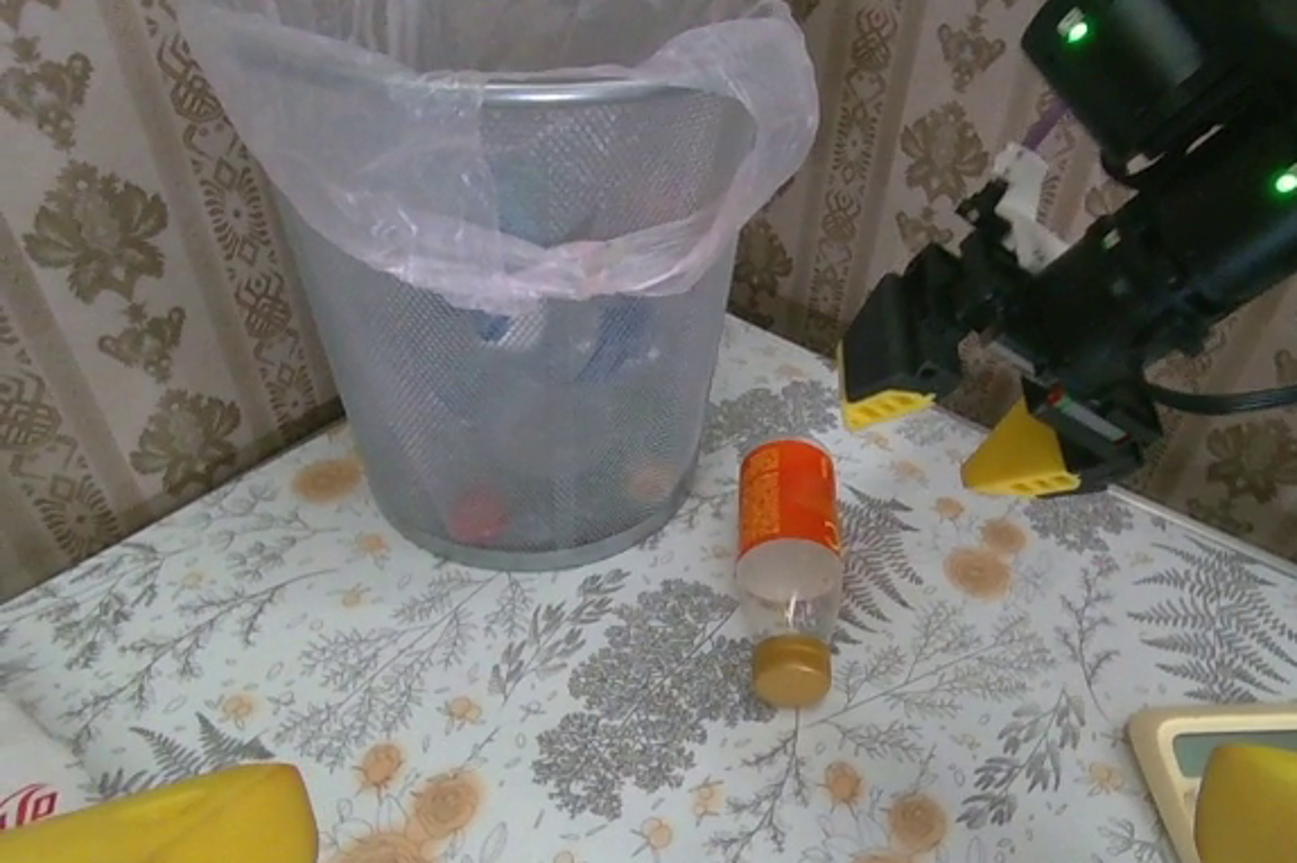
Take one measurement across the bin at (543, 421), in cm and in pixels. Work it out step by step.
Physical size ≈ 26.0 cm
Edges: (308, 301), (817, 90)
Apparent size = √((817 - 308)² + (301 - 90)²) = 551 px
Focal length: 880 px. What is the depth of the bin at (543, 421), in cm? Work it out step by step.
Depth = focal length · physical size / apparent size = 880 · 26.0 / 551 = 41.5 cm
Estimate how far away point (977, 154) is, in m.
0.62
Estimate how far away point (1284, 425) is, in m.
0.60
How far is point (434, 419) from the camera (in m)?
0.43
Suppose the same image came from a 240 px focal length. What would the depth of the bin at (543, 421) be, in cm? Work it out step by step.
Depth = focal length · physical size / apparent size = 240 · 26.0 / 551 = 11.3 cm
